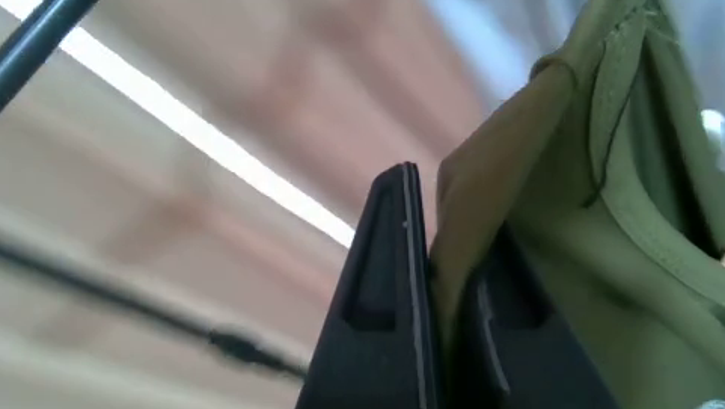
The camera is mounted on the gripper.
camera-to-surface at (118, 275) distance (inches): 28.5
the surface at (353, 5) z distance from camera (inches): 27.7
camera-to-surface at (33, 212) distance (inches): 25.0
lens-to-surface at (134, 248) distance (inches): 28.5
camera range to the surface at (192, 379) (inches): 35.6
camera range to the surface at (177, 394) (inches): 35.6
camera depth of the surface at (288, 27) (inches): 26.0
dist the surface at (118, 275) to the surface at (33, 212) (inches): 5.6
